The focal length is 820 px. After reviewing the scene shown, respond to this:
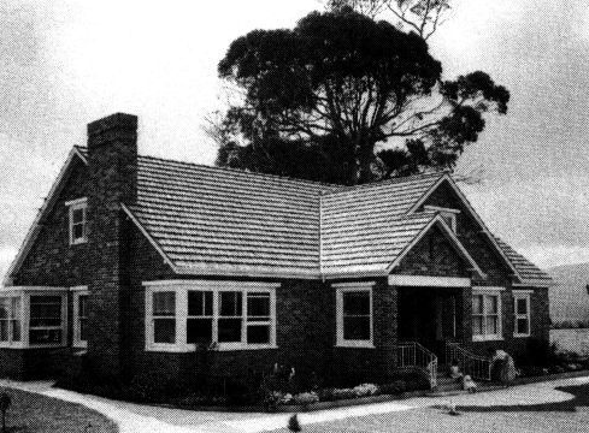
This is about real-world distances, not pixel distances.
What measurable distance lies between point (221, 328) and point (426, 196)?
8.58m

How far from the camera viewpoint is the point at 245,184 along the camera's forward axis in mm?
28278

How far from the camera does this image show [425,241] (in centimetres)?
2496

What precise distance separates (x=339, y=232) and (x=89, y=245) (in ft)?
26.0

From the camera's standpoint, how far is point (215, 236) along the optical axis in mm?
23759

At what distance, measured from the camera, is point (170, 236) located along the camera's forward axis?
22.6 m

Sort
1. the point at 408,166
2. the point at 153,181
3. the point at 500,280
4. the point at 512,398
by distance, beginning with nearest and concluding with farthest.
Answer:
the point at 512,398
the point at 153,181
the point at 500,280
the point at 408,166

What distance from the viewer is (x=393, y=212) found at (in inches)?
1036

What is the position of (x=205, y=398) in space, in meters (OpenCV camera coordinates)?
(-2.09, 4.28, 19.35)

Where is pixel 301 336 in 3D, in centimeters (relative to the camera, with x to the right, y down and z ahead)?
(21, 352, 2417)

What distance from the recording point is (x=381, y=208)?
1063 inches

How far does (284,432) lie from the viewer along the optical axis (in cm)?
1567

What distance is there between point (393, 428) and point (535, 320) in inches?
726

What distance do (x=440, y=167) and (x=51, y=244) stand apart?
76.4ft

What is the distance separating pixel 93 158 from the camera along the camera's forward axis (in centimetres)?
2486

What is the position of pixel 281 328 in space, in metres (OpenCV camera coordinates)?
(-0.38, 3.25, 23.73)

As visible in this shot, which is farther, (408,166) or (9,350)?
(408,166)

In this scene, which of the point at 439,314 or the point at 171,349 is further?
the point at 439,314

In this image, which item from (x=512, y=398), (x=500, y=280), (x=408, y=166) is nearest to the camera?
(x=512, y=398)

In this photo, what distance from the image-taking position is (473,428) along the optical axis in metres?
16.4

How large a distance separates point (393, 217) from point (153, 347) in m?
8.72

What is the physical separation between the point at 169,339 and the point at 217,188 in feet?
21.8

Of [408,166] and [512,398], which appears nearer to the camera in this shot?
[512,398]
